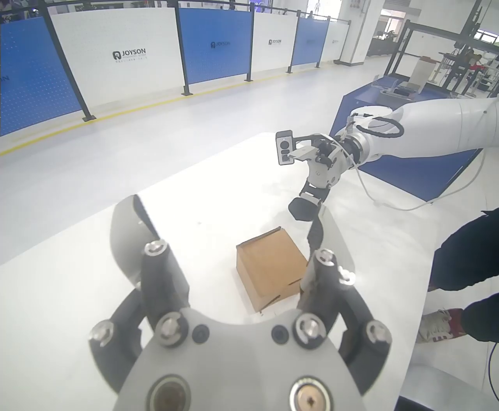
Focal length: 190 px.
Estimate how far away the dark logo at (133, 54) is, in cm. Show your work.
Physical size ≈ 40.6 cm
Edges: (113, 57), (146, 53)
Size in pixels = √((146 - 113)² + (57 - 53)²) = 33 px
Distance from the camera = focal length × physical size / size in pixels = 190 × 40.6 / 33 = 233.8 cm
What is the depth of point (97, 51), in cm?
202.4
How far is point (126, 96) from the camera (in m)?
2.499
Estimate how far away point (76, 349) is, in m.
0.234
